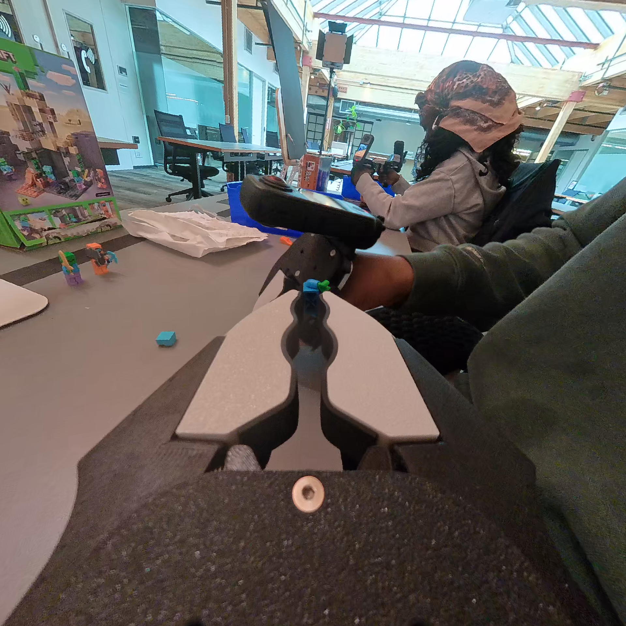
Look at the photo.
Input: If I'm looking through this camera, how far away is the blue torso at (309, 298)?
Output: Roughly 13.8 cm.
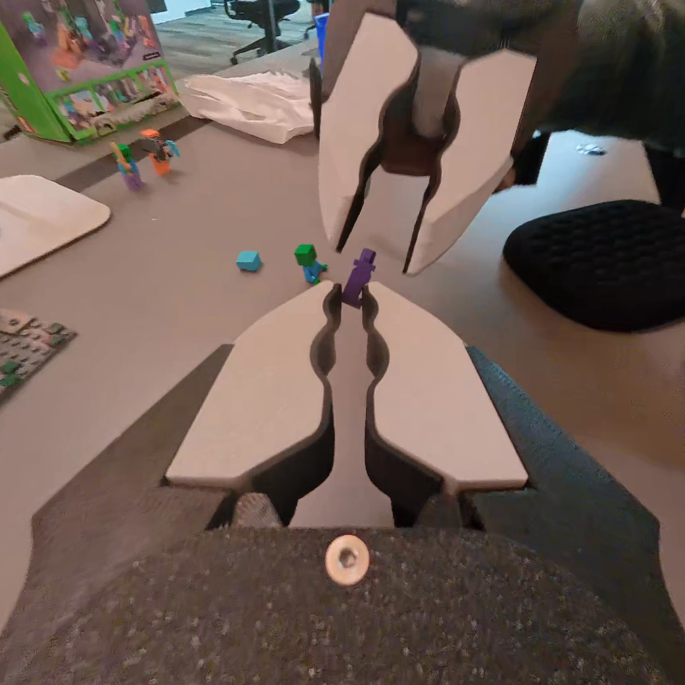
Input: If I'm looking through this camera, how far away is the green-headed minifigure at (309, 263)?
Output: Roughly 27.1 cm.
